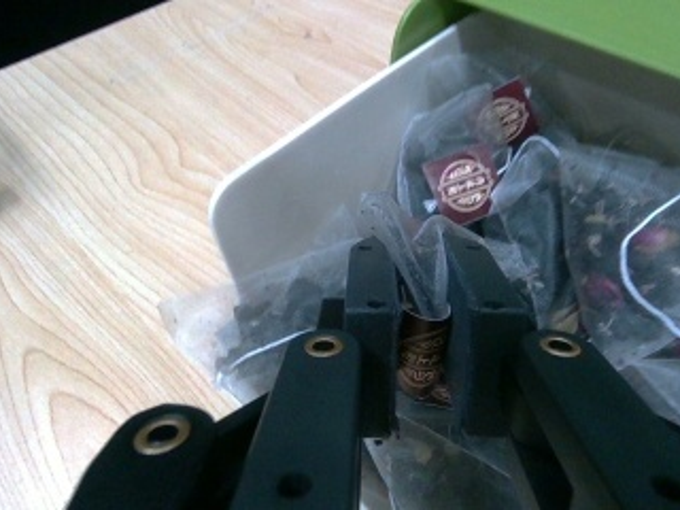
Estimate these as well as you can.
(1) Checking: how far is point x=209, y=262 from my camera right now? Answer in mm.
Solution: That's 240 mm.
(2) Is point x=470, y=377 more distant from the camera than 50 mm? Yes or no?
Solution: yes
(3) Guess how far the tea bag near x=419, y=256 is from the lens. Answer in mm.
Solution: Looks like 99 mm.
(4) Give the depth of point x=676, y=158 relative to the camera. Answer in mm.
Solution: Looks like 142 mm.
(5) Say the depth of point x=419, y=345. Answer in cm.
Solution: Roughly 8.6 cm from the viewpoint.
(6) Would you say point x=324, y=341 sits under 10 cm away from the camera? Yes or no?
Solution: yes
